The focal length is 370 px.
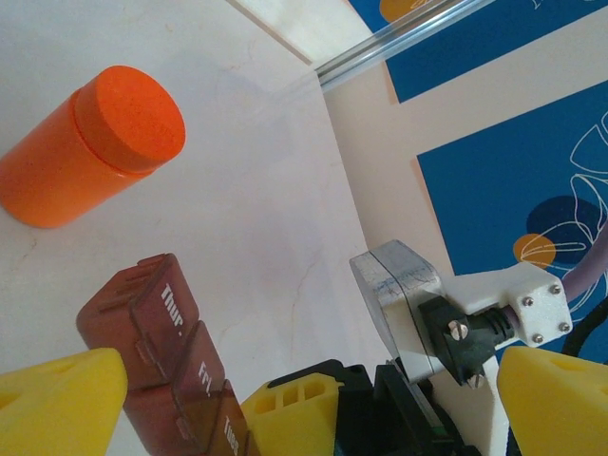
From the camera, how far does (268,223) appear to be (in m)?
0.446

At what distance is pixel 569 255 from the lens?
600 mm

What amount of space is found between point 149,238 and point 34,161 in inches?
4.51

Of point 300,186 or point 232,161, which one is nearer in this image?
point 232,161

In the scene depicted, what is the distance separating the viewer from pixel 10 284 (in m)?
0.207

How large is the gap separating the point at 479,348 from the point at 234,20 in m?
0.550

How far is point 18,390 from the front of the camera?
2.71 inches

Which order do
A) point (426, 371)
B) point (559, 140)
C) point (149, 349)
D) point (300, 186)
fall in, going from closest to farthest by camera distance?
point (149, 349) < point (426, 371) < point (300, 186) < point (559, 140)

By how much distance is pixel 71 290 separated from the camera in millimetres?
233

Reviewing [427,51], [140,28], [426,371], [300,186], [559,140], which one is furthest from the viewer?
[427,51]

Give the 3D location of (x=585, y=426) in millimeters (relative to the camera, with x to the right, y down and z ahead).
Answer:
(49, 35, 65)

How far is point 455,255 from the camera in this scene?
68.2 centimetres

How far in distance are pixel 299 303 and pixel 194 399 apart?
13.25 inches

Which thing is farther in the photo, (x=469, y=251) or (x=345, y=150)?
(x=345, y=150)

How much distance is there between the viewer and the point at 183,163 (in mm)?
353

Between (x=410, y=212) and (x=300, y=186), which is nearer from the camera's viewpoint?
(x=300, y=186)

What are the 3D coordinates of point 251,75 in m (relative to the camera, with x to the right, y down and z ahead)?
(-0.075, -0.213, 0.522)

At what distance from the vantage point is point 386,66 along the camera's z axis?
0.753 metres

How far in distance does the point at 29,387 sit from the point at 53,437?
0.010m

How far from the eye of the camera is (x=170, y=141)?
7.55 inches

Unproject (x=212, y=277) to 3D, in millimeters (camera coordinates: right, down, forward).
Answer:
(-84, 46, 339)

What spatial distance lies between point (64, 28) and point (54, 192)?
171 millimetres

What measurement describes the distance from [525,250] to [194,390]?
0.656 meters
